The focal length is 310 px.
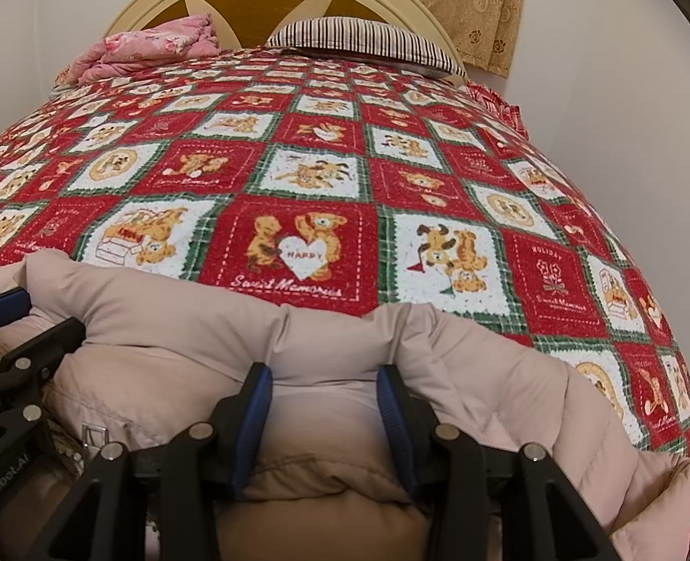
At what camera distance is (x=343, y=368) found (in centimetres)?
10.7

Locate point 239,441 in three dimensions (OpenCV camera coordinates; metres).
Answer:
(-0.026, 0.040, 0.066)

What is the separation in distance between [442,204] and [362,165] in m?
0.08

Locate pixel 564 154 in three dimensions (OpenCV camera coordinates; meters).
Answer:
(1.180, -0.679, 1.221)

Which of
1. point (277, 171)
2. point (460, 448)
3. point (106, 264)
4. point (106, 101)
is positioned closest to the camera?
point (460, 448)

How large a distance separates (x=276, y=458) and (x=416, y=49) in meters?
1.08

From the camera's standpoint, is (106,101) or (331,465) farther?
(106,101)

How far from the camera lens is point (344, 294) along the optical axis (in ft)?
0.49

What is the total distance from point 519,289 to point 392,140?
0.22 m

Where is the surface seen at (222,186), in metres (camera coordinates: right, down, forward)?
(-0.086, -0.068, 0.198)

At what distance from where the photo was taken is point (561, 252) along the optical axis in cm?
21.5

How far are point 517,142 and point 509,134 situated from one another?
1.96 inches

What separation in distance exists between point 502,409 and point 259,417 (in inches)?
3.38

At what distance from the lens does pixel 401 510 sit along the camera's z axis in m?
0.06

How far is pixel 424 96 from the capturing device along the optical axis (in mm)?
503

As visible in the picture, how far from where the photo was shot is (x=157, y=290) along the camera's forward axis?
0.340 feet

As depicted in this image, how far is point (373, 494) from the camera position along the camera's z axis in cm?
6.3

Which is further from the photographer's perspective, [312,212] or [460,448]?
[312,212]

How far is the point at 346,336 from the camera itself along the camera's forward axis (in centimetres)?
10.9

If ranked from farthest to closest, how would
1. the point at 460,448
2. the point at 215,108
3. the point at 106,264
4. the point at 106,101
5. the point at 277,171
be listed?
the point at 106,101
the point at 215,108
the point at 277,171
the point at 106,264
the point at 460,448

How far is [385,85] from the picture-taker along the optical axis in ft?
1.90

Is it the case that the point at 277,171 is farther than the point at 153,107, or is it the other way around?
the point at 153,107

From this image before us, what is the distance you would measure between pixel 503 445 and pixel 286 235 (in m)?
0.14
